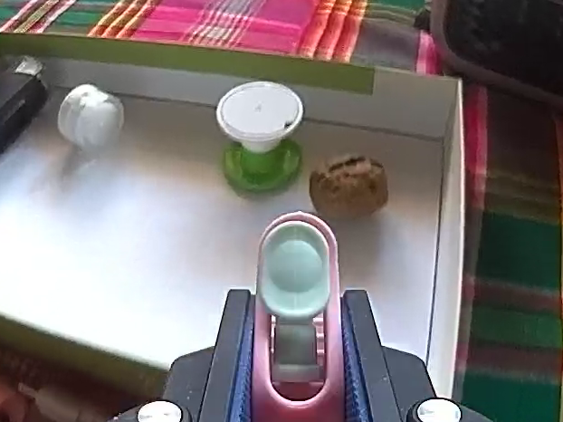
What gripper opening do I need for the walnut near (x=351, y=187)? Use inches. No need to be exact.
1 inch
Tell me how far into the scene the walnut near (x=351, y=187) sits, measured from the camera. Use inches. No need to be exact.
8 inches
